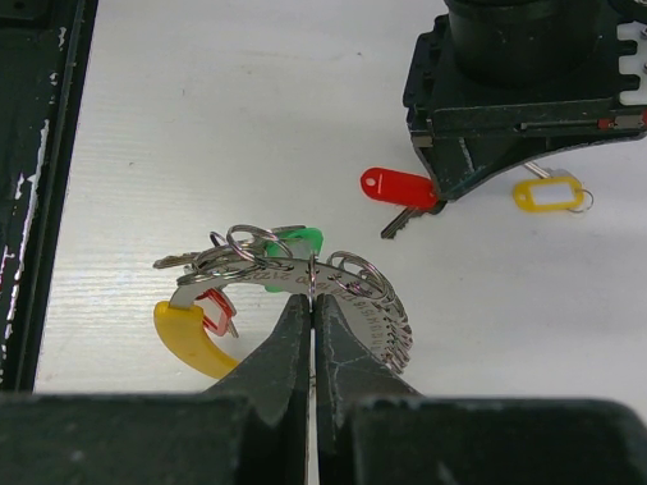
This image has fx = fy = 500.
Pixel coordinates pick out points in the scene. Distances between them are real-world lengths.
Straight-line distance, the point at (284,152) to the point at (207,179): 5.0 cm.
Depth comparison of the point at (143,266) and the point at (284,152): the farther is the point at (284,152).
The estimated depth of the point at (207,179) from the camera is 29.1 cm.
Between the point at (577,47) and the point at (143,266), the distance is 22.4 cm.
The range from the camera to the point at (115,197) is 27.8 cm.
